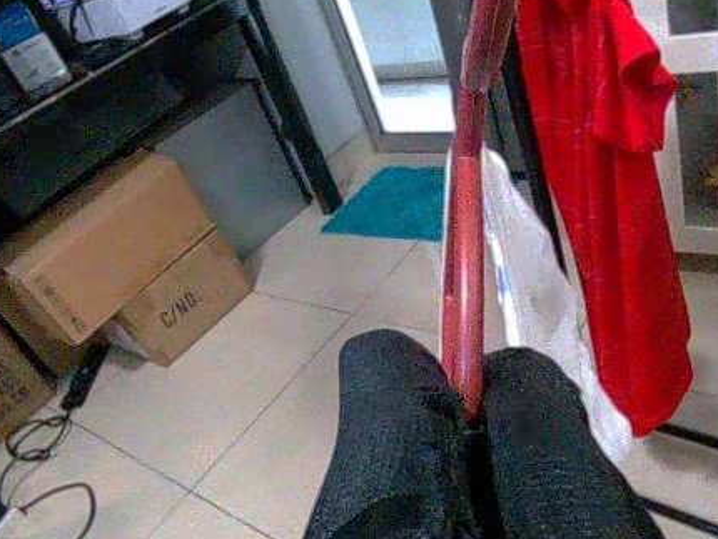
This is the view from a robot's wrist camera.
Prompt: Guess how far the surface at (645, 332) is from the lens.
[A] 391.9 cm
[B] 125.6 cm
[C] 71.1 cm
[D] 221.8 cm
Response: C

Prompt: What's the depth to the surface at (647, 519)?
[A] 13.0 cm
[B] 26.5 cm
[C] 6.4 cm
Response: C

Prompt: From this vantage point, how far off is the surface at (503, 469)?
[A] 6.8 cm
[B] 3.6 cm
Response: A

Prompt: What's the camera's distance to the surface at (55, 446)?
[A] 168.7 cm
[B] 251.2 cm
Response: A

Prompt: Which is closer to the camera if you compare the surface at (4, 456) and the surface at (343, 458)?
[A] the surface at (343, 458)
[B] the surface at (4, 456)
Response: A

Prompt: Give me the depth of the surface at (57, 287).
[A] 159.4 cm
[B] 268.9 cm
Response: A

Prompt: Tell me the distance between the surface at (55, 446) and the surface at (343, 458).
[A] 182.5 cm
[B] 528.7 cm
[C] 310.6 cm
[D] 899.9 cm
Response: A

